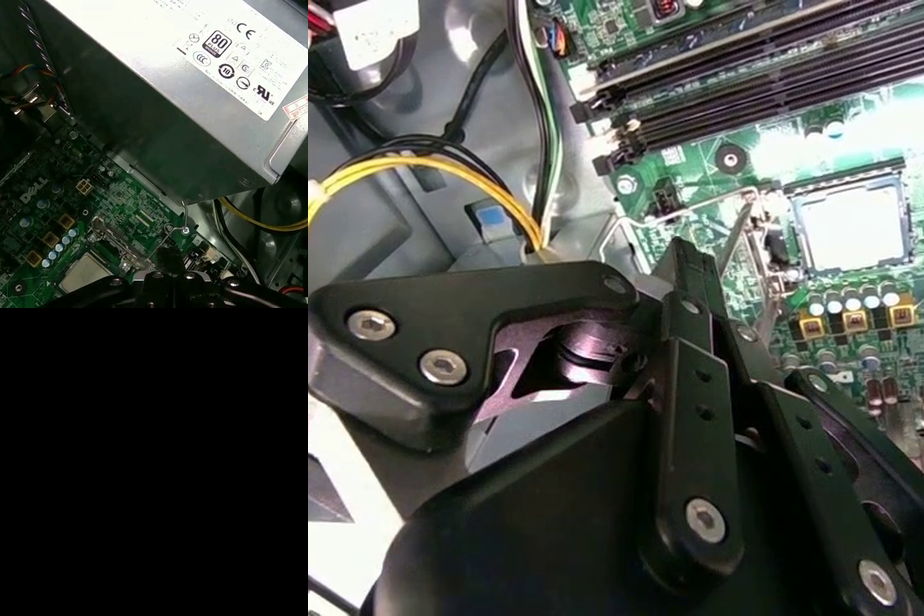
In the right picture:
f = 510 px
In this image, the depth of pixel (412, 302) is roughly 0.08 meters.
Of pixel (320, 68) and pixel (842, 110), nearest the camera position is pixel (842, 110).
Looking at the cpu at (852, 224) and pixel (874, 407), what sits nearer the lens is the cpu at (852, 224).
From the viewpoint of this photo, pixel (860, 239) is 0.19 meters away.
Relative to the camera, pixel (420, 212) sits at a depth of 0.26 meters.
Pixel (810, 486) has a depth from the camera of 0.08 meters.
